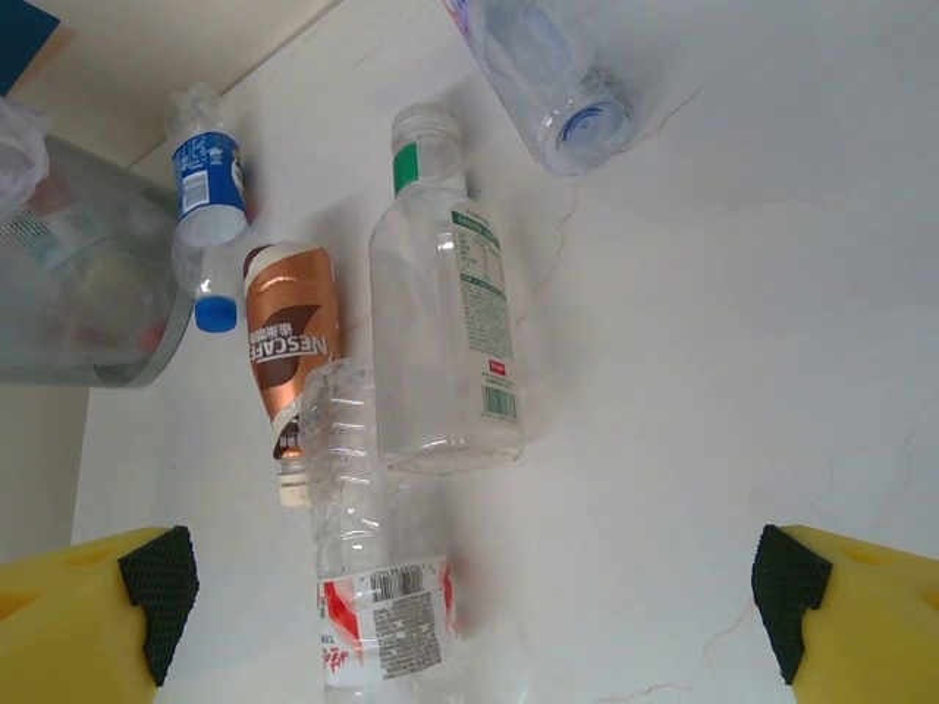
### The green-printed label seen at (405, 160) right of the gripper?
No

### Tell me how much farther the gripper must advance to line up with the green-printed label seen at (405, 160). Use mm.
Around 260 millimetres

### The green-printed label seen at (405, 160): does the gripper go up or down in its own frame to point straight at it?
Up

